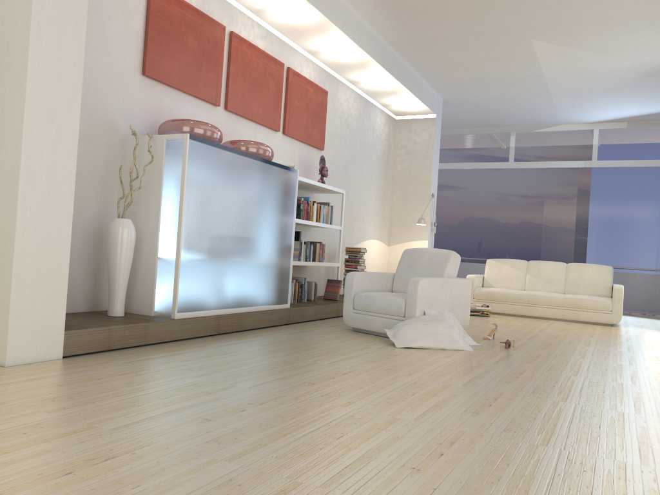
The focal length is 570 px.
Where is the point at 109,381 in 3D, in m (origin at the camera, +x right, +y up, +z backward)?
(-1.12, -0.68, -2.91)

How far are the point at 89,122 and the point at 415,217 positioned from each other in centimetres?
639

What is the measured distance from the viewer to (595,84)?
867cm

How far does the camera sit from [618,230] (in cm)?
1071

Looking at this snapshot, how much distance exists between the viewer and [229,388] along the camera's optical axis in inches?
115

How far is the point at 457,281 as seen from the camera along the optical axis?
5.38 meters

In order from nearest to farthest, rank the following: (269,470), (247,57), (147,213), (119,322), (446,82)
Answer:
(269,470) → (119,322) → (147,213) → (247,57) → (446,82)

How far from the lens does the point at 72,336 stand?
343 cm

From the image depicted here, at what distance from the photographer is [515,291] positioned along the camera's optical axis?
849cm

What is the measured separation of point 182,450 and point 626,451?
1.74 m

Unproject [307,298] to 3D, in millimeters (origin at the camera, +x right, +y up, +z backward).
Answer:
(-265, -602, -6800)

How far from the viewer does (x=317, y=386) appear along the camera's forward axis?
310 cm

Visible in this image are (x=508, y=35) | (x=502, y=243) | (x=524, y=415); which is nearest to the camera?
(x=524, y=415)

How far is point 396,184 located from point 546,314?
3335 mm

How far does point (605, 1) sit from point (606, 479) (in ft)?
18.5

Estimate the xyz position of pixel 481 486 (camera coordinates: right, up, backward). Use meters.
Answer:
(0.49, -0.77, -1.84)

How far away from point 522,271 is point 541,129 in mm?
3797

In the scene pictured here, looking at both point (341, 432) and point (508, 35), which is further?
point (508, 35)

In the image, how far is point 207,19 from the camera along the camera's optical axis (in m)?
5.38

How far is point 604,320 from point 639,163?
13.7 feet

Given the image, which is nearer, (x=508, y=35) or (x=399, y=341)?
(x=399, y=341)

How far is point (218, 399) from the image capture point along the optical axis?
8.81ft

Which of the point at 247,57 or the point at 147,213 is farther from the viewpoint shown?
the point at 247,57
